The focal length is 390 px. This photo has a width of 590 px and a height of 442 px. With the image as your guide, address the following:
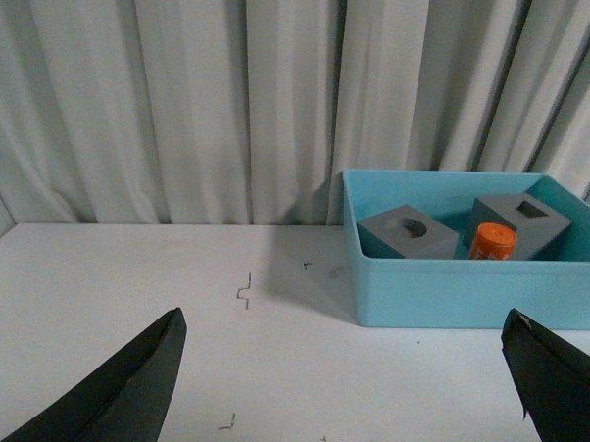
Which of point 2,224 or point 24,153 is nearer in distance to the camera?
point 24,153

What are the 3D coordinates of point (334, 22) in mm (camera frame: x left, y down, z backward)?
(-49, -245, -486)

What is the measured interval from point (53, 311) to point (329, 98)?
44.4 cm

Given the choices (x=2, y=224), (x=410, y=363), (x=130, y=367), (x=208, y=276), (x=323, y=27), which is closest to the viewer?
(x=130, y=367)

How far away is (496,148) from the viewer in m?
0.58

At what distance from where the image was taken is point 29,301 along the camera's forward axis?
49.2cm

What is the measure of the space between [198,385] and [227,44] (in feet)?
1.32

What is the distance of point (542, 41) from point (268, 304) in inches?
18.84

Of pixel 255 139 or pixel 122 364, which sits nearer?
pixel 122 364

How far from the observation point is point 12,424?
0.35 meters

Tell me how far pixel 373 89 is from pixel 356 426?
0.40 meters

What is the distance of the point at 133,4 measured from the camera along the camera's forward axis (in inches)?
18.81

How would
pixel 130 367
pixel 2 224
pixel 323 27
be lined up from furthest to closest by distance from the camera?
1. pixel 2 224
2. pixel 323 27
3. pixel 130 367

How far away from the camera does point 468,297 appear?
1.385 ft

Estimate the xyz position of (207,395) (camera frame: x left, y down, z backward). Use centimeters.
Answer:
(8.5, 17.0, -37.6)

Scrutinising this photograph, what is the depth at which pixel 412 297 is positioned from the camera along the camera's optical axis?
1.389 ft

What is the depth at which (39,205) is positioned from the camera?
625 millimetres

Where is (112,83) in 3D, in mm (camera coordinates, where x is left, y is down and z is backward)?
(238, -179, -515)

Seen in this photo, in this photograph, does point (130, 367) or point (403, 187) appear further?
point (403, 187)

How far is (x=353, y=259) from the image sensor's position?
0.46 meters

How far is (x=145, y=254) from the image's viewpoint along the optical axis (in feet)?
1.89

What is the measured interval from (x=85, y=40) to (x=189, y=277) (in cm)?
32.1

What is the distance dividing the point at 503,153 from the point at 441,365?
34.6 cm
